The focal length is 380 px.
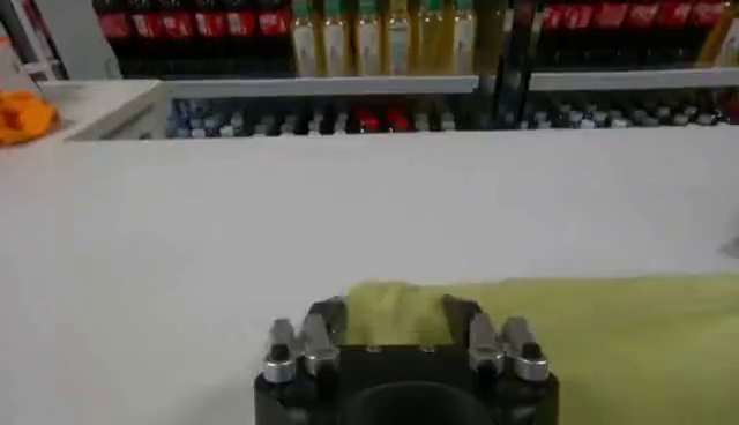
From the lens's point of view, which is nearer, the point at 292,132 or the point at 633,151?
the point at 633,151

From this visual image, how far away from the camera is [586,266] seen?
25.6cm

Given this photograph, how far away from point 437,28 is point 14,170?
0.801 m

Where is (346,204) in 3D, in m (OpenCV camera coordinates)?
(-0.020, -0.011, 0.322)

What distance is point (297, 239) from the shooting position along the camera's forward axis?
0.931 ft

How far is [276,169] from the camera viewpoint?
1.235ft

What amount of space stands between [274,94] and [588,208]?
2.560ft

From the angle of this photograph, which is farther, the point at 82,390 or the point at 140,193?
the point at 140,193

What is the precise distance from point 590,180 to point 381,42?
2.194ft

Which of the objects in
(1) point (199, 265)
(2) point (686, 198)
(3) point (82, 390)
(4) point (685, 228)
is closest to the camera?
(3) point (82, 390)

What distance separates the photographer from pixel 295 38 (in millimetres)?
862

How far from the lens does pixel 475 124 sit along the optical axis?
3.079 ft

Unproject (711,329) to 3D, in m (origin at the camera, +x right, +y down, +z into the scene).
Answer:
(0.188, 0.062, 0.209)

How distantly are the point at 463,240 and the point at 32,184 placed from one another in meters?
0.400

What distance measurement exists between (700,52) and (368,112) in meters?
0.811

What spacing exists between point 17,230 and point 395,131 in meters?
0.799

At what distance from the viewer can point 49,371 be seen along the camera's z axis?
0.637ft

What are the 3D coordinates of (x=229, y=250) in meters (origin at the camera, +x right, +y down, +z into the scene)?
(-0.102, 0.023, 0.274)

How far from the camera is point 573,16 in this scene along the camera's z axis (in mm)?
850

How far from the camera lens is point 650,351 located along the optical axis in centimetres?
19.8

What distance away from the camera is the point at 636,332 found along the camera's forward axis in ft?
0.686

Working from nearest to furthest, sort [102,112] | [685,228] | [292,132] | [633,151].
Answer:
[685,228], [633,151], [102,112], [292,132]

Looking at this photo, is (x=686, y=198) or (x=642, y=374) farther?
(x=686, y=198)
